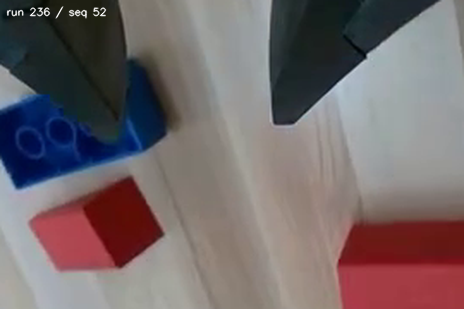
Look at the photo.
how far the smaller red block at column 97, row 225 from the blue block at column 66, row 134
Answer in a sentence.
The estimated distance from the blue block at column 66, row 134 to the smaller red block at column 97, row 225 is 0.037 m.
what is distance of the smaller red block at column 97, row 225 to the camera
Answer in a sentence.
The camera sees the smaller red block at column 97, row 225 at a depth of 0.219 m.
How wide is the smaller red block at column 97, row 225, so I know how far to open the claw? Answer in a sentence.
Side to side, the width of the smaller red block at column 97, row 225 is about 0.031 m.
